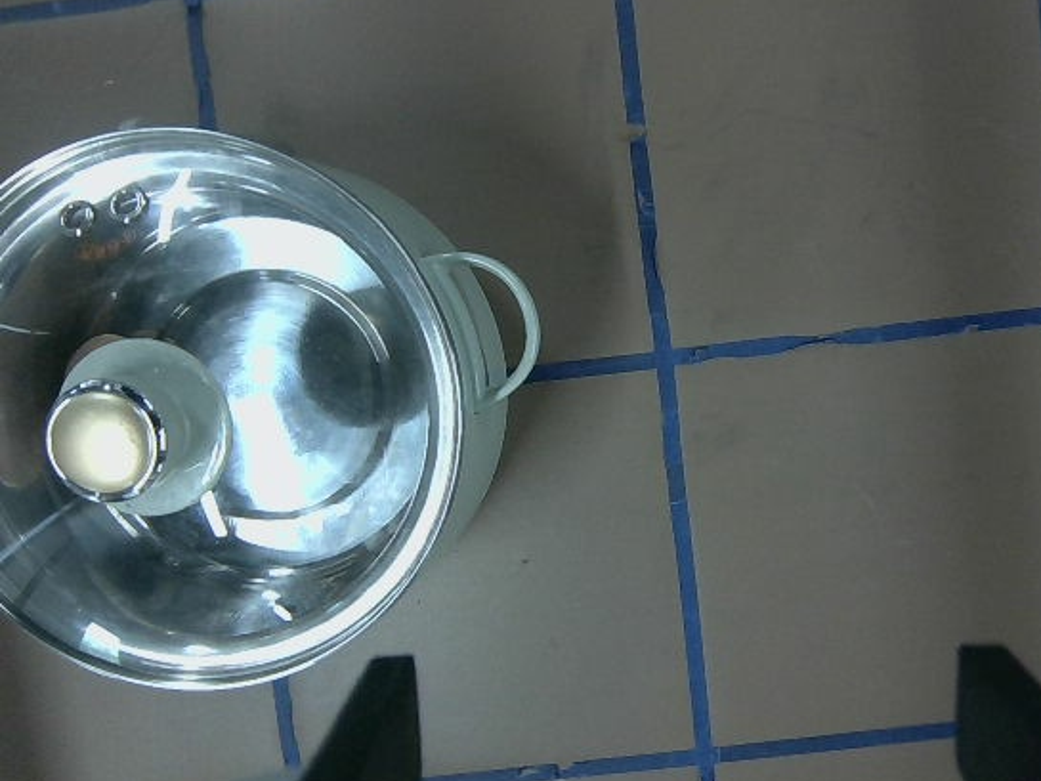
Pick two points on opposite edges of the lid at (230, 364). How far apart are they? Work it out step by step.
Physical size ≈ 23.8 cm
Edge pixels: (230, 138), (230, 684)
Size in the image = 684 - 138 = 546 px
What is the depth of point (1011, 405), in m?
0.507
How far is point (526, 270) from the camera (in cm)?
50.4
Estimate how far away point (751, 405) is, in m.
0.508
